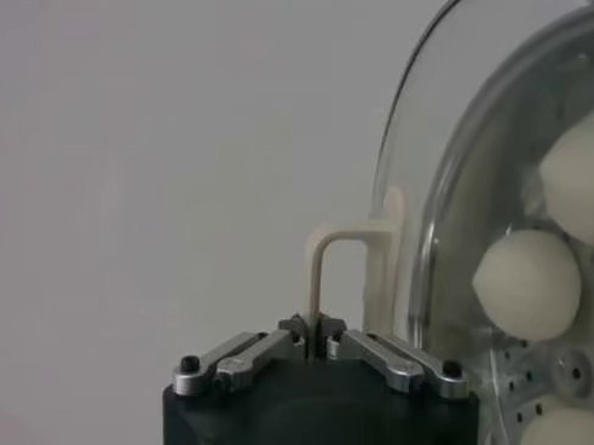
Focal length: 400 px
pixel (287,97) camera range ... 0.477 m.
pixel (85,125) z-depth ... 0.464 m.
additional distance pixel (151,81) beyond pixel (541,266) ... 0.214 m.
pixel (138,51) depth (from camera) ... 0.457 m.
